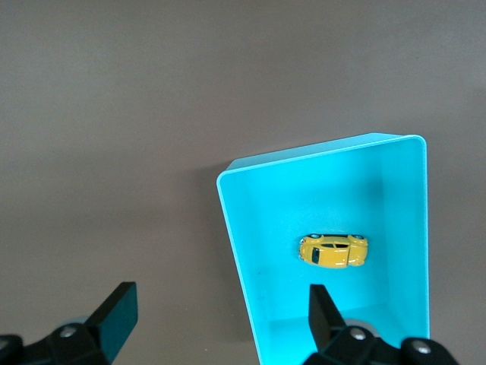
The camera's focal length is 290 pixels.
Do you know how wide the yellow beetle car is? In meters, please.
0.051 meters

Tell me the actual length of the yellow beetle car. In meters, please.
0.103 meters

